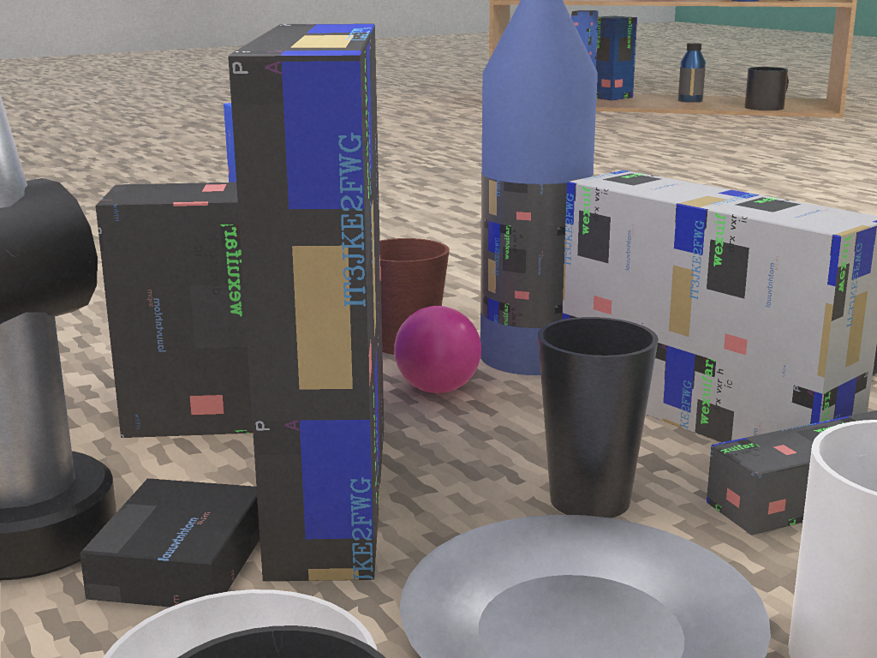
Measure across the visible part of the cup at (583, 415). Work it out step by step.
True span ≈ 5.8 cm
Opposite edges: (544, 412), (643, 420)
Span in pixels = √((643 - 544)² + (420 - 412)²) = 99 px
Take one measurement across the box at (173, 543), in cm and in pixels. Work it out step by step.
True span ≈ 8.6 cm
Opposite edges: (94, 537), (252, 549)
Span in pixels = √((252 - 94)² + (549 - 537)²) = 158 px
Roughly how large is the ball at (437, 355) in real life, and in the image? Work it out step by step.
True span ≈ 6.5 cm
Opposite edges: (437, 306), (437, 392)
Span in pixels = 392 - 306 = 86 px
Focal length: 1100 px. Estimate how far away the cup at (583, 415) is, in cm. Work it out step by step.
Depth = focal length × true span / span in pixels = 1100 × 5.8 / 99 = 64.4 cm
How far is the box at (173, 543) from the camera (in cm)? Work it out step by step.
Depth = focal length × true span / span in pixels = 1100 × 8.6 / 158 = 59.9 cm
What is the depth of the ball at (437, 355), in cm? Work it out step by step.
Depth = focal length × true span / span in pixels = 1100 × 6.5 / 86 = 83.1 cm
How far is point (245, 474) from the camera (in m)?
0.719
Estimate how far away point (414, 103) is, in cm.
238.0
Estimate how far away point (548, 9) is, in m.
0.812
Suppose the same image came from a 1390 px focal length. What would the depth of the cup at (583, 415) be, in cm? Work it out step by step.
Depth = focal length × true span / span in pixels = 1390 × 5.8 / 99 = 81.4 cm
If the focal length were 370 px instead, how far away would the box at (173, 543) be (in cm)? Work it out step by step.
Depth = focal length × true span / span in pixels = 370 × 8.6 / 158 = 20.1 cm
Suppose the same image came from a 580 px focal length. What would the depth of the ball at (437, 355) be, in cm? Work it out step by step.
Depth = focal length × true span / span in pixels = 580 × 6.5 / 86 = 43.8 cm
